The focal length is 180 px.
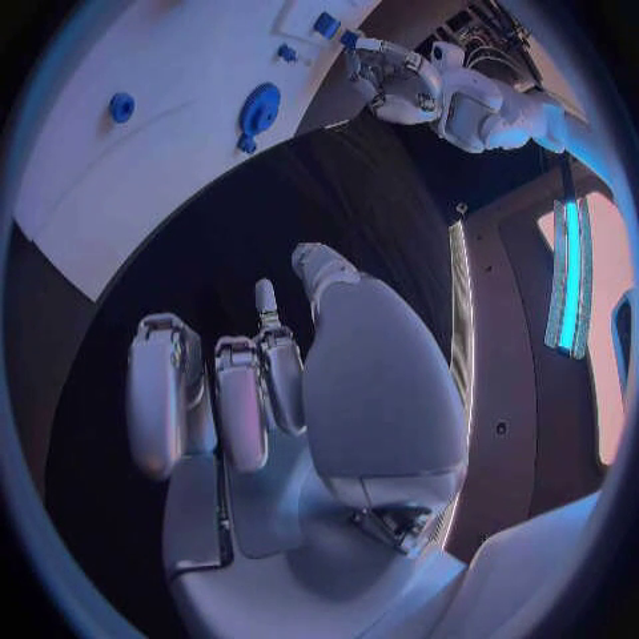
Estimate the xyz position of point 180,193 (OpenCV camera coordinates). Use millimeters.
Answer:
(-160, -120, 161)

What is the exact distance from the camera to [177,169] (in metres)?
0.13

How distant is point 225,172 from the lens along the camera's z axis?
0.21 m

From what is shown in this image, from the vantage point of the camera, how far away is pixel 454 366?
129.5cm

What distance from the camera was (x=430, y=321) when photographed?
1.25 metres

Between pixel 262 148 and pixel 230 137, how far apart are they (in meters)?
0.10

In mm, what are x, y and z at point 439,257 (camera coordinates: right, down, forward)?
(1363, -539, 1647)

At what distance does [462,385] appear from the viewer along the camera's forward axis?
3.835 feet

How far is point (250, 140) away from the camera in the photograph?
186mm

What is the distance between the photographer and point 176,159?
0.12 m

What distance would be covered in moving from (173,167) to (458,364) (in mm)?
1871

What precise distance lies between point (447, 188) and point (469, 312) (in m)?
1.67

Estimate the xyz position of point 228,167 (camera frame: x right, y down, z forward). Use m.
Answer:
(-0.126, -0.178, 0.211)

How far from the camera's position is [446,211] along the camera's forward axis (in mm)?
2166

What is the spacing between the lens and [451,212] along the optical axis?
2125mm
